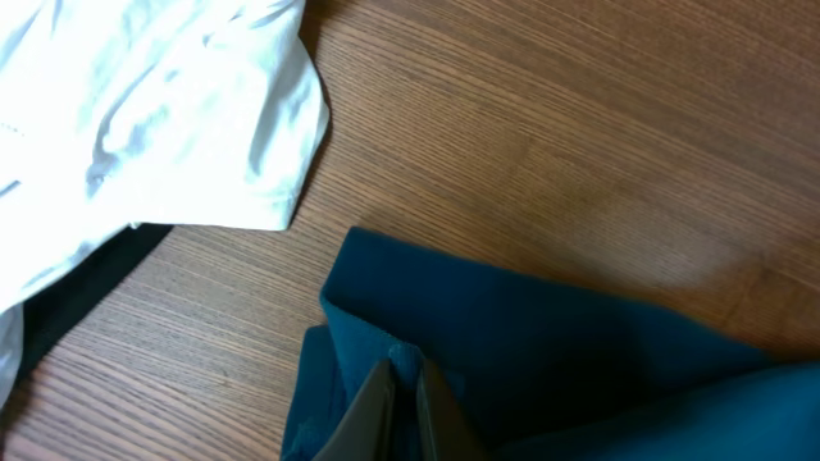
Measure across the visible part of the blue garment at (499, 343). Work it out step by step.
Actual size: about 26.2 cm
Opposite edges: (304, 344), (738, 343)
Size in pixels = sqrt((738 - 304)^2 + (344 - 343)^2) = 434 px
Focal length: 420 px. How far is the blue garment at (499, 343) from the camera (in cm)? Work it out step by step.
Depth = focal length * actual size / size in pixels = 420 * 26.2 / 434 = 25.4 cm
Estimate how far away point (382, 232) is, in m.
0.233
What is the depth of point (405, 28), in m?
0.216
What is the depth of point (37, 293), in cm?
21.9
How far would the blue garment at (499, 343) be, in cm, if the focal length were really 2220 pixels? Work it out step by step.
Depth = focal length * actual size / size in pixels = 2220 * 26.2 / 434 = 134.0 cm
